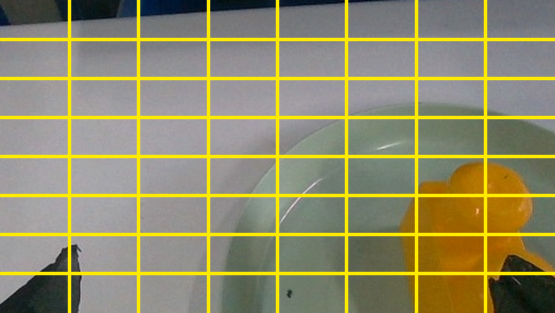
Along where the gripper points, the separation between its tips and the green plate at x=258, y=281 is 7.7 centimetres.
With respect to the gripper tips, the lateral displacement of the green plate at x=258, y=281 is 0.1 centimetres to the left.
